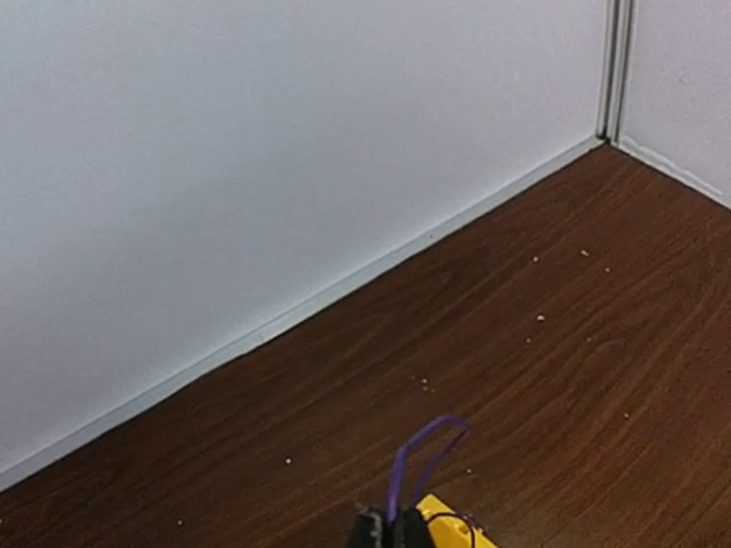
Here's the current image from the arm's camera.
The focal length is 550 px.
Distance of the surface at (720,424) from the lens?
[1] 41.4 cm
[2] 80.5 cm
[1] 41.4 cm
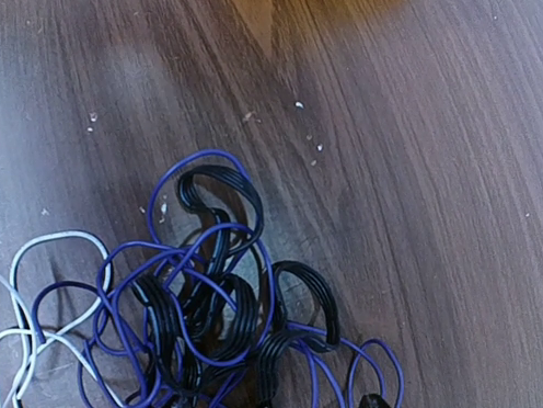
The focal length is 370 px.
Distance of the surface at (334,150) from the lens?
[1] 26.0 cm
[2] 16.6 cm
[2] 16.6 cm
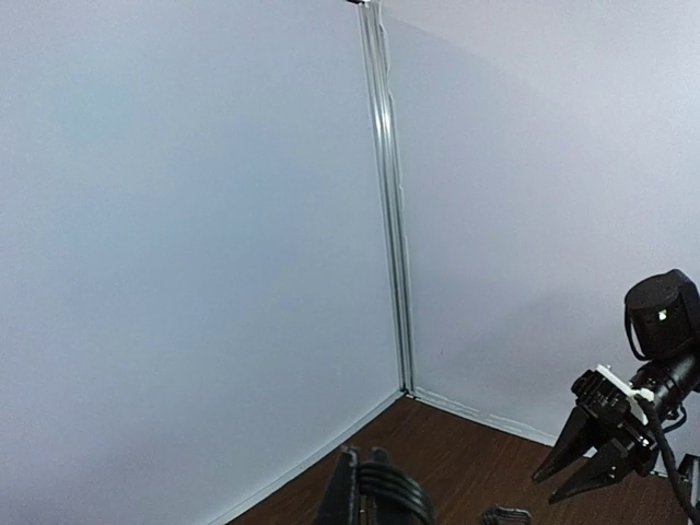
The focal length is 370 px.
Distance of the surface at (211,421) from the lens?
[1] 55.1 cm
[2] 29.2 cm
[1] 55.1 cm
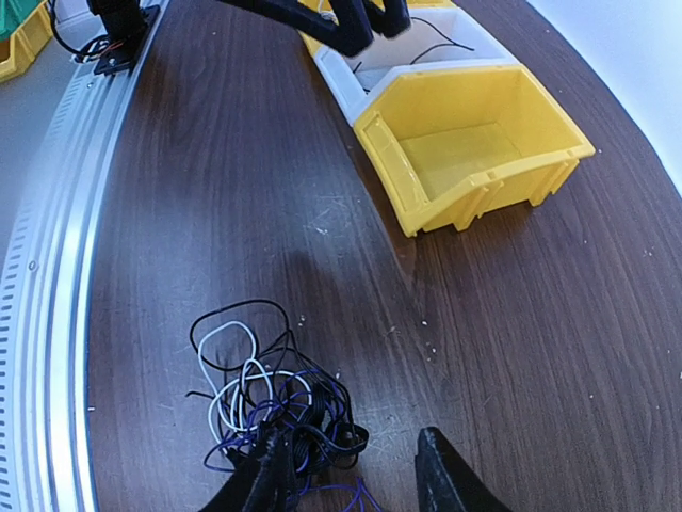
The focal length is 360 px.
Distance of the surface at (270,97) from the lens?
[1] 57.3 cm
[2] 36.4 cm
[2] 36.4 cm
